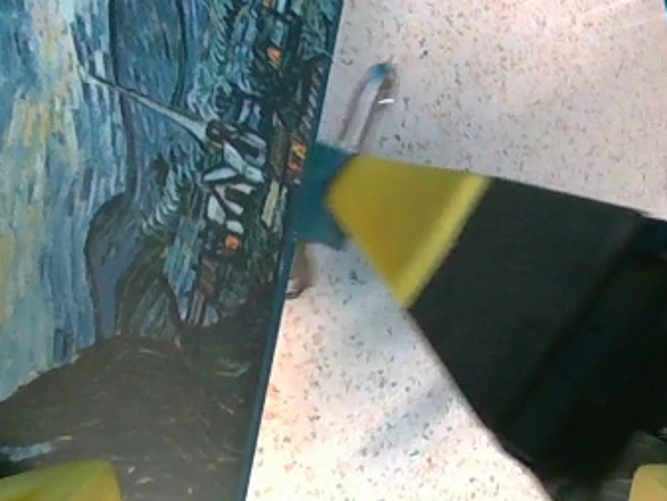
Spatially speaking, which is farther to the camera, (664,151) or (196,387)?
(664,151)

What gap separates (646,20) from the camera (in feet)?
1.622

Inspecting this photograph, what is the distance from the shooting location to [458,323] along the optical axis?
170 millimetres

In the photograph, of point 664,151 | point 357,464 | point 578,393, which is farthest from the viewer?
point 664,151

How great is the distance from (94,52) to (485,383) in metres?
0.106

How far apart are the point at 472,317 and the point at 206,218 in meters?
0.072

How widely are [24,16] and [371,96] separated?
0.186 metres

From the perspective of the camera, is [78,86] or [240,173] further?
[240,173]

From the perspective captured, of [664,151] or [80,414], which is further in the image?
[664,151]

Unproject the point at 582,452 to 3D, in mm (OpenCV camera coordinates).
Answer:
(52, 42, 159)

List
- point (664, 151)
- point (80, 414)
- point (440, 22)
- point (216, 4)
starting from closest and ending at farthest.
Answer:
point (80, 414), point (216, 4), point (440, 22), point (664, 151)

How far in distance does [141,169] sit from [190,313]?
2.3 centimetres

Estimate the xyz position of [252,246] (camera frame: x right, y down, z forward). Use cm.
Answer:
(-1.3, -0.1, 12.8)

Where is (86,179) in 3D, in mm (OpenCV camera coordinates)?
(-34, -10, 106)

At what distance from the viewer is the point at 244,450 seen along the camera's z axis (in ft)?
0.407

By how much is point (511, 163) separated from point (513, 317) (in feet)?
0.624

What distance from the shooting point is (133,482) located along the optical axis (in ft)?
0.356

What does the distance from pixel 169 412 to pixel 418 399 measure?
0.579 feet

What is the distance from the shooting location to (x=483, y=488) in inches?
11.95

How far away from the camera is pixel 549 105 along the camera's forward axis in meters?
0.378

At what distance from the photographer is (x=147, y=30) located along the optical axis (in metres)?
0.114

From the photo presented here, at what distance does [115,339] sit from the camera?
0.355ft

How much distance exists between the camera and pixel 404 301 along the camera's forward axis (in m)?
0.171
